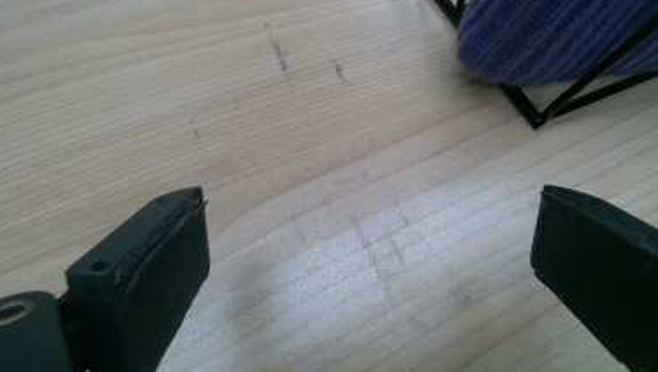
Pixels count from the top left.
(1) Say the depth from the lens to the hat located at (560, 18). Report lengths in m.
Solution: 0.107 meters
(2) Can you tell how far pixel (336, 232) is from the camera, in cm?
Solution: 12.9 centimeters
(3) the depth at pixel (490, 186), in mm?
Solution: 135 millimeters
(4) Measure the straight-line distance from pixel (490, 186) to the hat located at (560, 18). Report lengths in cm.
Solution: 5.7 centimeters
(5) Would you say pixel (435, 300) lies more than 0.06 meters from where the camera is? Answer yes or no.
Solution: Yes
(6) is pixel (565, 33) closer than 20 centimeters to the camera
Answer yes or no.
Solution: Yes
